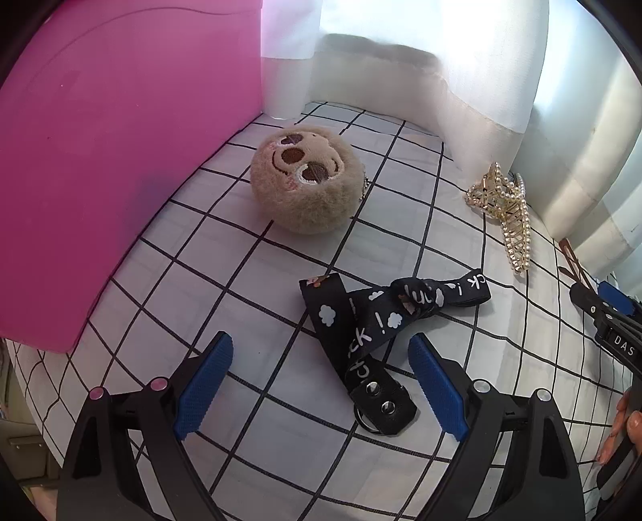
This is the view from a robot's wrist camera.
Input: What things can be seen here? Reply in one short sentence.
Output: There is a fuzzy plush face, a black printed strap, a pearly hair clip, a pink panel and a white curtain on a gridded cloth, with gripper jaws in front.
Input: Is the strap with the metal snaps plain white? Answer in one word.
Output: Black
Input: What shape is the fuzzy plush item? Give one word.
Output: Round
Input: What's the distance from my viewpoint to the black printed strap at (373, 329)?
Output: 11.4 cm
